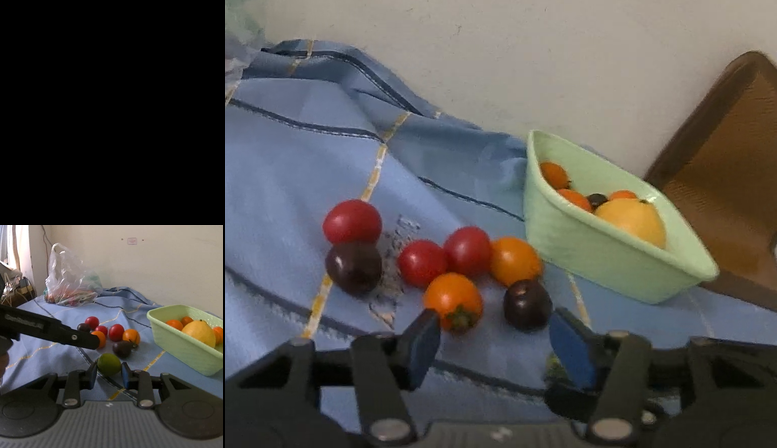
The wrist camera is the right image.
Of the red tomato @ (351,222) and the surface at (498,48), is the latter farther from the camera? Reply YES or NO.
YES.

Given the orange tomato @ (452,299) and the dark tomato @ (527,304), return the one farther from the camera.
The dark tomato.

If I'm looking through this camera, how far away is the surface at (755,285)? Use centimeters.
~44.0 cm.

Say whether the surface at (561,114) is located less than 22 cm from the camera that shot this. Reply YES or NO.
NO.

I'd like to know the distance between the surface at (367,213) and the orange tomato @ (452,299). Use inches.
~2.6 in.

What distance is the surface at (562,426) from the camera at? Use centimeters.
~6.0 cm.

